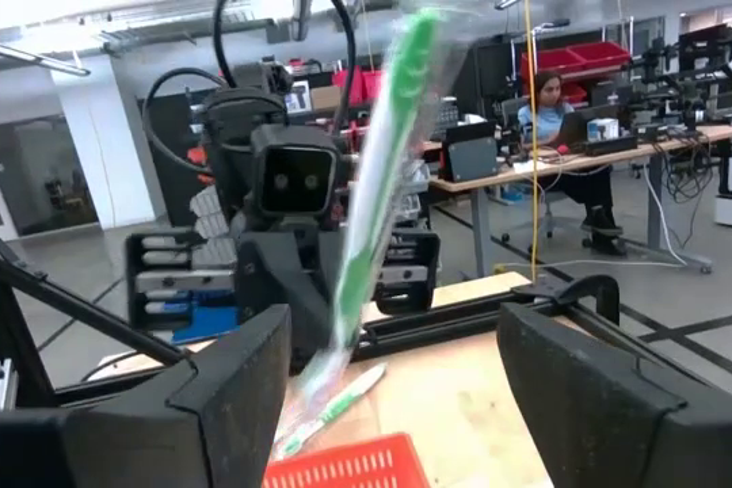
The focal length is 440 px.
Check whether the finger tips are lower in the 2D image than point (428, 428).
no
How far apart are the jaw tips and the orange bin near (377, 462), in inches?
approx. 12.0in
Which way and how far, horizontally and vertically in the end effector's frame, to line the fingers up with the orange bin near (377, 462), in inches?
0.5in right, 9.6in down
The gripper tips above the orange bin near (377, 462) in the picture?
yes
